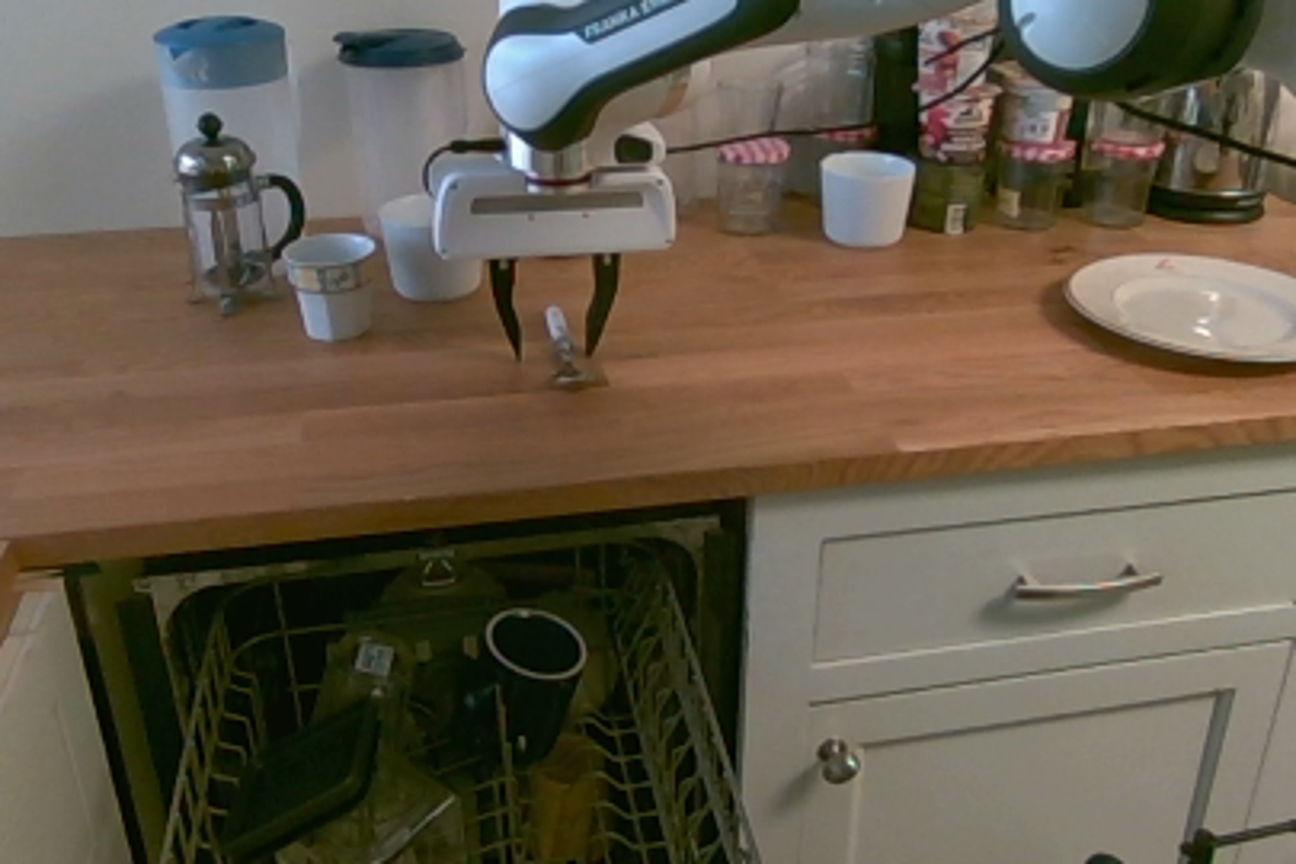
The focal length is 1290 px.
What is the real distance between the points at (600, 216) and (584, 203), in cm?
1.7
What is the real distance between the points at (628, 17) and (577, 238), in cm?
28.6
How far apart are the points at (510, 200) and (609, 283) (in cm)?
11.4
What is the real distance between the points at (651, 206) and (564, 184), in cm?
7.9
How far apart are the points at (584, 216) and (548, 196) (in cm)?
3.3
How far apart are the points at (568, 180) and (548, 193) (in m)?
0.024
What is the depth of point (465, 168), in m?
1.024
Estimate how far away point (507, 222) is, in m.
1.041
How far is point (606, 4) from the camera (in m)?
0.808
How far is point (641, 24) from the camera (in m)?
0.796
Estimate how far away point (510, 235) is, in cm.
104.6
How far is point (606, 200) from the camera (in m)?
1.051
